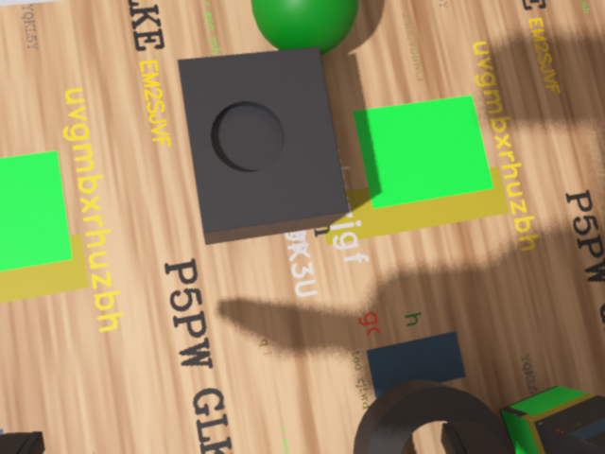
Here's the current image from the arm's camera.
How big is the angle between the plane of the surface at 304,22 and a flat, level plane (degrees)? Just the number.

50

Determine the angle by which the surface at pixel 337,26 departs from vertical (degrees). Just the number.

28

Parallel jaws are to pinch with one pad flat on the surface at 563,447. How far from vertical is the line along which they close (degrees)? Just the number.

90

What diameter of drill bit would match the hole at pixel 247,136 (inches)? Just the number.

1.0

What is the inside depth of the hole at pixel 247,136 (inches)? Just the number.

0.2

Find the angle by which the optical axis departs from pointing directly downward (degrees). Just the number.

12

